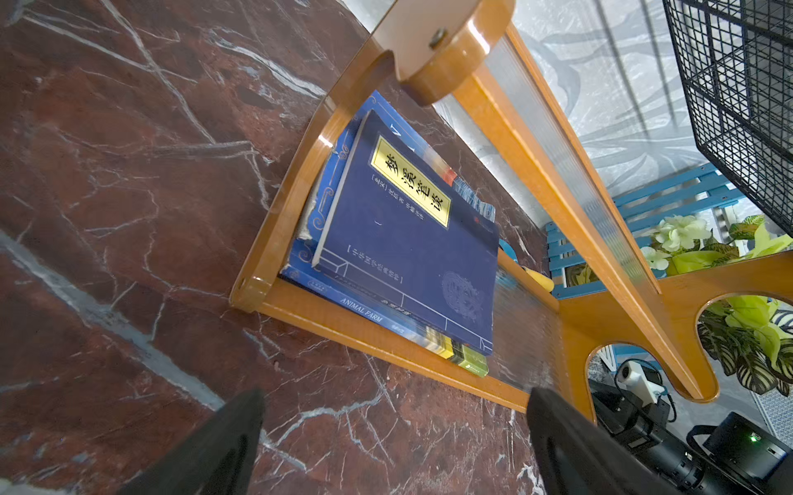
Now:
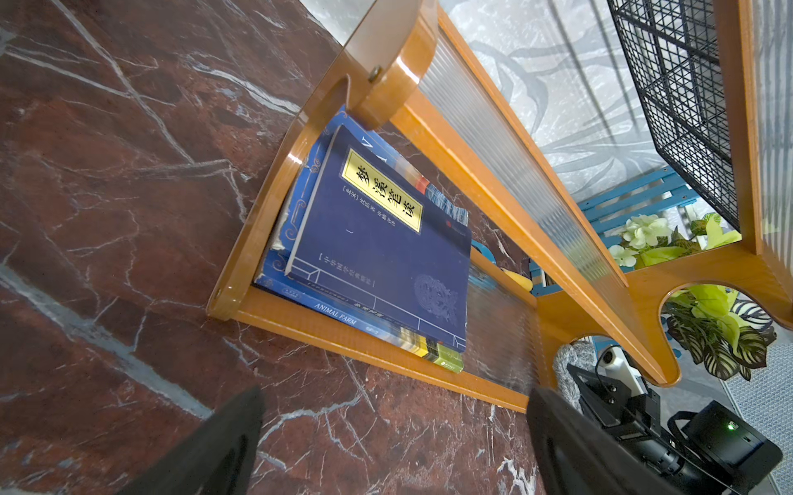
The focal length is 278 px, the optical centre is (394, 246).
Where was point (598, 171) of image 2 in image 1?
[628, 168]
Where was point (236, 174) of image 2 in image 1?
[258, 157]
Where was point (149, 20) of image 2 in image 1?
out of view
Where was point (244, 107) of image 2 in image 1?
[267, 87]
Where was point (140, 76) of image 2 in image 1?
[161, 49]
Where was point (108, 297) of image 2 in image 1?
[126, 282]
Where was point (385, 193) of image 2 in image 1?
[414, 184]
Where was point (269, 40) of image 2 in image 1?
[292, 19]
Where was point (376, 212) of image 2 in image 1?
[404, 204]
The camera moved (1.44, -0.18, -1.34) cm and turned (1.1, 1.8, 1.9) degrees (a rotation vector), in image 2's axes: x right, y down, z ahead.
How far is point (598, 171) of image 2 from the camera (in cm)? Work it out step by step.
Match in image 1: (628, 168)
Lens distortion: small
Corrected for the turn = (628, 168) rotated by (-1.1, -1.8, -1.9) degrees = (610, 168)
Disparity in x = 610 − 598 = 12 px
Pixels from centre = 610 − 394 = 216 px
Depth = (focal length × move right − pixels from centre × move ahead) ÷ disparity = (278 × 1.44 − 216 × (-1.34)) ÷ 12 = (400.32 − (-289.44)) ÷ 12 = 689.76 ÷ 12 = 57.5 cm
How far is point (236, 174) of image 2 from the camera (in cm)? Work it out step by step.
Match in image 1: (258, 157)
Lens distortion: small
Corrected for the turn = (258, 157) rotated by (-1.1, -1.8, -1.9) degrees = (245, 166)
Disparity in x = 245 − 236 = 9 px, too small to triangulate
Depth ≈ 21.5 cm
